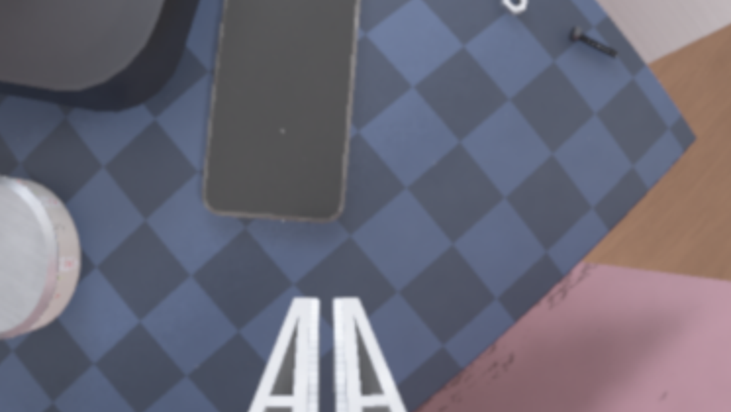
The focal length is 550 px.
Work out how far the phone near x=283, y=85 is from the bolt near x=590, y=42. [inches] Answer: 7.0 inches
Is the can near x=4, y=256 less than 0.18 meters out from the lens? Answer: No
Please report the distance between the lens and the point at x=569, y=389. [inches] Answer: 17.3 inches
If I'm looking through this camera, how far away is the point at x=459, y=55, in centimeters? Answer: 29.0 centimeters
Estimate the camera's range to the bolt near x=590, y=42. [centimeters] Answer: 29.1 centimeters
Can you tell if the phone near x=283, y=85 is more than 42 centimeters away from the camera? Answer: No
